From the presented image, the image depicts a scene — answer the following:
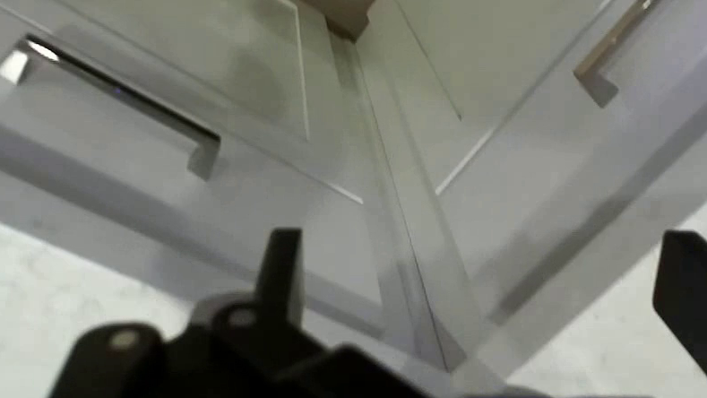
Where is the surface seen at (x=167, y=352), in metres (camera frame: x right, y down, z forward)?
(-0.031, 0.026, 0.112)

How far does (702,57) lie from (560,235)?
0.140 metres

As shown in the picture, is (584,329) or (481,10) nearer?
(584,329)

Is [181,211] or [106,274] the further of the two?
[181,211]

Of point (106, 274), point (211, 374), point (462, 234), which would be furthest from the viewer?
point (462, 234)

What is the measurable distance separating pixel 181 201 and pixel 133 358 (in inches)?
12.04

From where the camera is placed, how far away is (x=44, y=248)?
0.292m

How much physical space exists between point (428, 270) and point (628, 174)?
0.190m

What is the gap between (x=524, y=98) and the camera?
558mm

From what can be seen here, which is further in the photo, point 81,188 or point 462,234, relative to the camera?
point 462,234

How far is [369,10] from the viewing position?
3.777ft

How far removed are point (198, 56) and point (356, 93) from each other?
0.286 meters

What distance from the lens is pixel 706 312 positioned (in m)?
0.138

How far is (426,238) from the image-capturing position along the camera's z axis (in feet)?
1.885

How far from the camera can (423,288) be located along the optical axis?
0.536 m

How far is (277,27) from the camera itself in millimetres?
862

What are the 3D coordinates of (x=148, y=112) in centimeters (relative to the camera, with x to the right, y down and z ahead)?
(-13.2, -5.6, 42.0)

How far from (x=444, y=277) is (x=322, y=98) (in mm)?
311

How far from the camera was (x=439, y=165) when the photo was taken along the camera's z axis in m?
0.627

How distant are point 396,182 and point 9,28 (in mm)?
384

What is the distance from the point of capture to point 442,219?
22.47 inches

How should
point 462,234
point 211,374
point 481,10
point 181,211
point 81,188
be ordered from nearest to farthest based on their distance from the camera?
point 211,374 → point 81,188 → point 181,211 → point 462,234 → point 481,10

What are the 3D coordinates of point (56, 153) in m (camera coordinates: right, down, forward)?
(-0.164, -0.025, 0.363)
